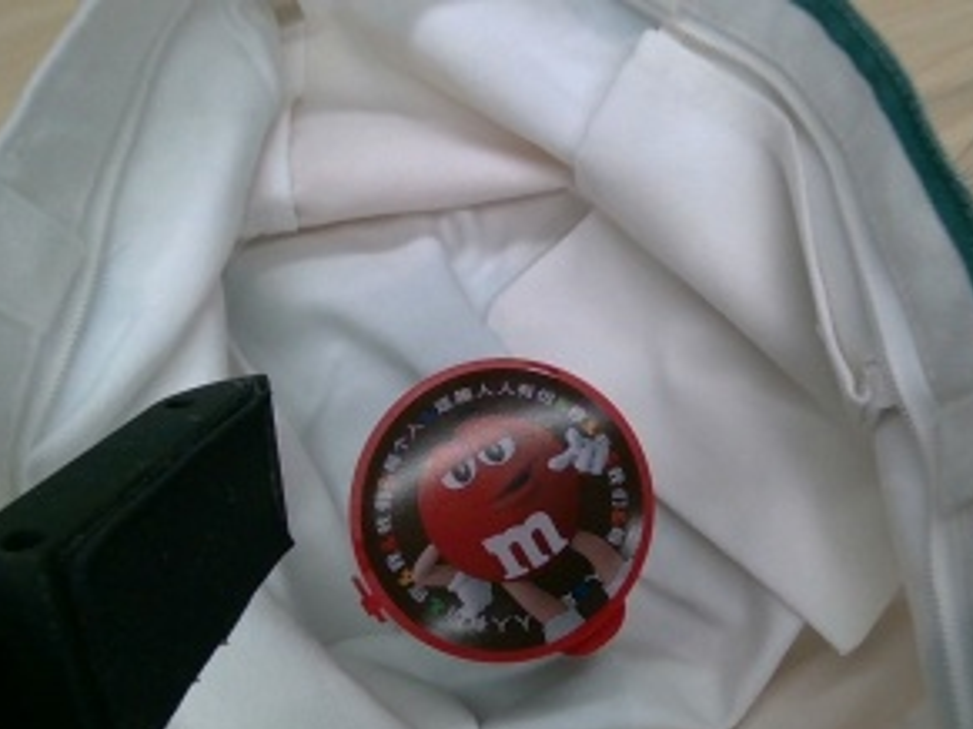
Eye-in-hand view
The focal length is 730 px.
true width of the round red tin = 0.063 metres
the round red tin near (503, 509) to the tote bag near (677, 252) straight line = 0.106 metres
